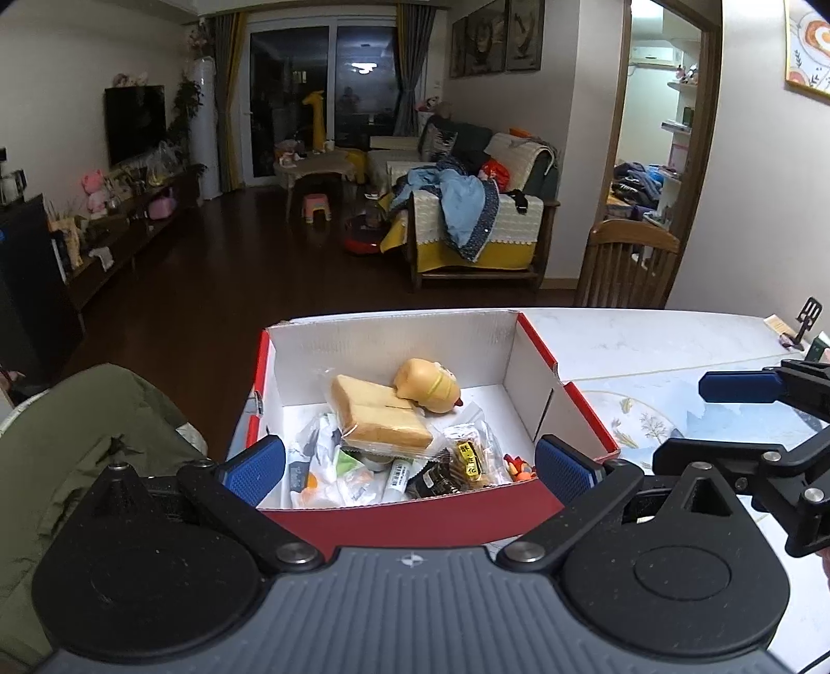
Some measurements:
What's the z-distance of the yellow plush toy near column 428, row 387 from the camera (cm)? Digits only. 40.5
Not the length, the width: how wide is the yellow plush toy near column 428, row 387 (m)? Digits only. 0.051
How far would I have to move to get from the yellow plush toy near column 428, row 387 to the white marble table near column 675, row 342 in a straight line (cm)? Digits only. 50.6
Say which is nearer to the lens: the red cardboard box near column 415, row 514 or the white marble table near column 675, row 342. red cardboard box
